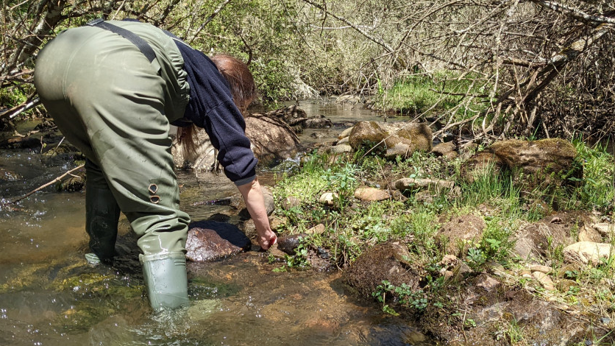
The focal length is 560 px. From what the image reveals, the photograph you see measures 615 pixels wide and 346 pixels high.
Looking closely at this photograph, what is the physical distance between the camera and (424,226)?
3.80 metres

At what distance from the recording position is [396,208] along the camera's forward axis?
4.38m

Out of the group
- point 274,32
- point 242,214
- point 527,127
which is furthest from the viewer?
point 274,32

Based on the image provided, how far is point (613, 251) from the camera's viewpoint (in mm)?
3397

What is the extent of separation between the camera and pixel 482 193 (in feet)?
14.2

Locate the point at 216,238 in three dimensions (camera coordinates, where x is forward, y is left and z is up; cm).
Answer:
(419, 67, -48)

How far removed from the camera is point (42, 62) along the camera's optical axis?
2.90m

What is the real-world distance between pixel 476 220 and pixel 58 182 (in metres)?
4.25

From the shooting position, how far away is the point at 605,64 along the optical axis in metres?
6.07

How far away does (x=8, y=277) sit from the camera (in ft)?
11.8

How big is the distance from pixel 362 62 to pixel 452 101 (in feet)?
5.67

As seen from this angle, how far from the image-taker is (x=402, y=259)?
138 inches

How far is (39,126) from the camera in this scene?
358 inches

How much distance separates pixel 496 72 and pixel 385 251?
1995 mm

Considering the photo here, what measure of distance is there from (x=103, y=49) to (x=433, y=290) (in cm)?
218

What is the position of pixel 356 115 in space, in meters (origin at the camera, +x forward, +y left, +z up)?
(11.50, -1.01, 1.17)

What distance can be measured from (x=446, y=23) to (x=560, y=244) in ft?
7.42

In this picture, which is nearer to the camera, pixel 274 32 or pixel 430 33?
pixel 430 33

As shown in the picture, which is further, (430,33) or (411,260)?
(430,33)

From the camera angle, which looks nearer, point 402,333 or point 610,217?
point 402,333

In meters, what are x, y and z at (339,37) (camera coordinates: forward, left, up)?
(10.12, -0.58, 2.41)

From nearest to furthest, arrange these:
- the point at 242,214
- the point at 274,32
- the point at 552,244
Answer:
the point at 552,244
the point at 242,214
the point at 274,32

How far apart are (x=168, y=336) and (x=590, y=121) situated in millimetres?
5825
